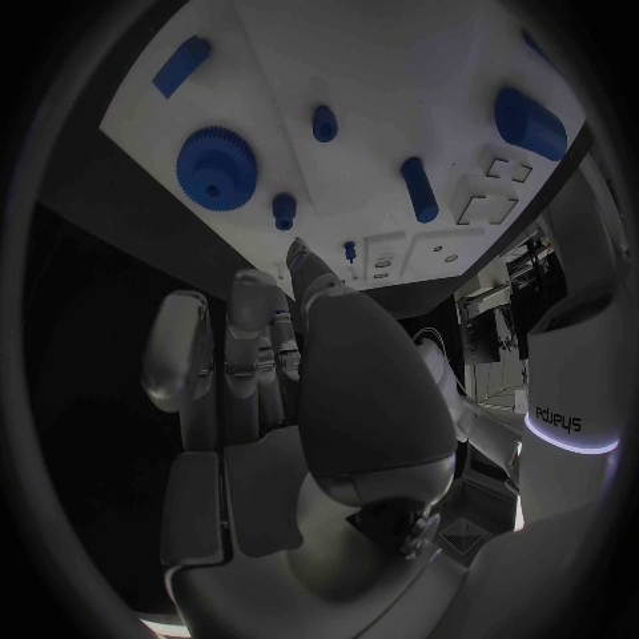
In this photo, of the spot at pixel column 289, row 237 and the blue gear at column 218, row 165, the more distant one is the spot at pixel column 289, row 237.
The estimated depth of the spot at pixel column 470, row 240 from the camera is 18.9 cm.
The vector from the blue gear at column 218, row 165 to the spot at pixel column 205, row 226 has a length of 9.5 cm.
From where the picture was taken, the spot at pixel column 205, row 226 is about 16.6 cm away.
